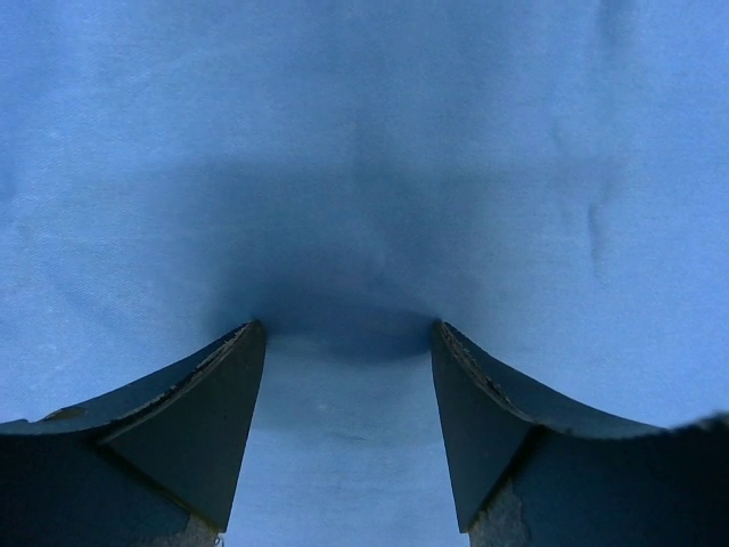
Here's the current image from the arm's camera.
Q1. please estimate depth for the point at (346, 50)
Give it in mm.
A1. 116 mm

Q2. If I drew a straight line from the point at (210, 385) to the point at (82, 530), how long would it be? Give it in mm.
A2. 40 mm

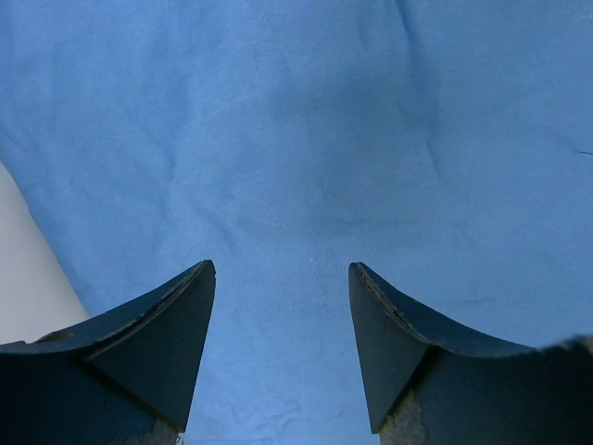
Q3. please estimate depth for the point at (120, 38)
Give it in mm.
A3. 228 mm

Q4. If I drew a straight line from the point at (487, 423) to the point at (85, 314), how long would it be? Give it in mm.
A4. 394 mm

